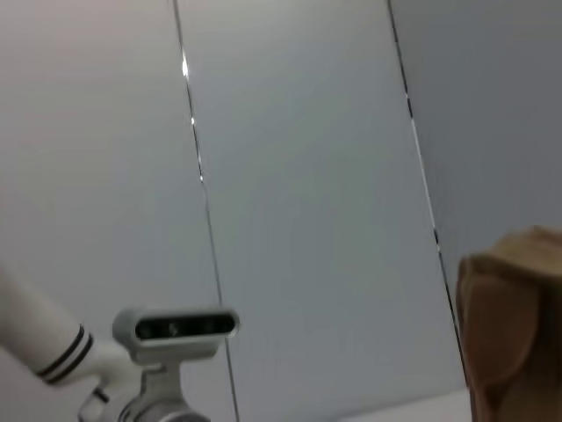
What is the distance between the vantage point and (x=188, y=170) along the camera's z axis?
34.79 inches

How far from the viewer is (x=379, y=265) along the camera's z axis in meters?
0.948

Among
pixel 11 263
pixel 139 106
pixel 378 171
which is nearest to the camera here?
pixel 11 263

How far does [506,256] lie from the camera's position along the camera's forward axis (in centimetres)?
34.4

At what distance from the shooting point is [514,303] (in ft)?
1.086

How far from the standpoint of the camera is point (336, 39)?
0.998 m

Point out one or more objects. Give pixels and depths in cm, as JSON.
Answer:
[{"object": "grey wall panels", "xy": [299, 176], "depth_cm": 93.2}, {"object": "bag", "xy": [514, 317], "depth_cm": 33.0}]

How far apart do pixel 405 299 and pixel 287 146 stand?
0.344 metres

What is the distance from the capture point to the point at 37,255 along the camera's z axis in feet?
2.640

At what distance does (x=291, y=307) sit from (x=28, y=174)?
463 mm

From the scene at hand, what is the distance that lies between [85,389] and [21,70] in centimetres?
49.9

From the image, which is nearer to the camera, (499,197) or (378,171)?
(499,197)

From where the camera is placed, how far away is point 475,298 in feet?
1.162

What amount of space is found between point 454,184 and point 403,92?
0.698 ft

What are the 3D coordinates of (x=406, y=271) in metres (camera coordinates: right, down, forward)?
(0.215, 0.106, 0.961)

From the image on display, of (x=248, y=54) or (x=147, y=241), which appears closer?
(x=147, y=241)

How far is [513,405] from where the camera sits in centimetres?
32.7

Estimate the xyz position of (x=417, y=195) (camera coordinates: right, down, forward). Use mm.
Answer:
(242, -31, 988)
